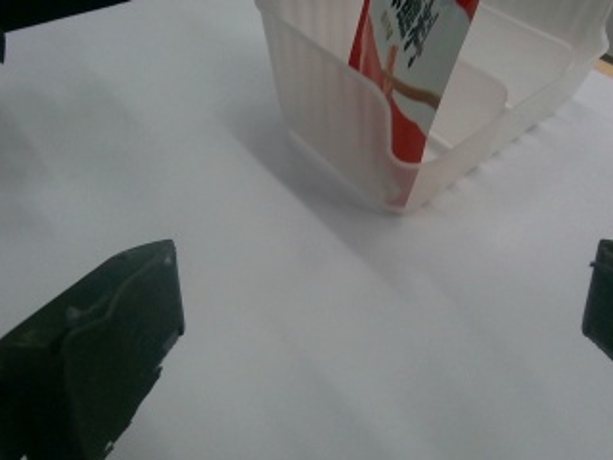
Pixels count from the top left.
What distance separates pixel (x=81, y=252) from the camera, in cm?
Looks like 25.2 centimeters.
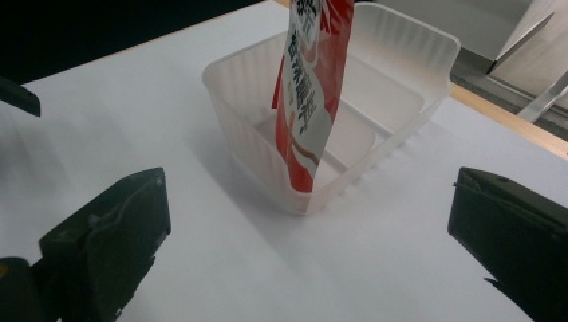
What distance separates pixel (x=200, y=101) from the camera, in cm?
Looks like 36.2 centimeters.
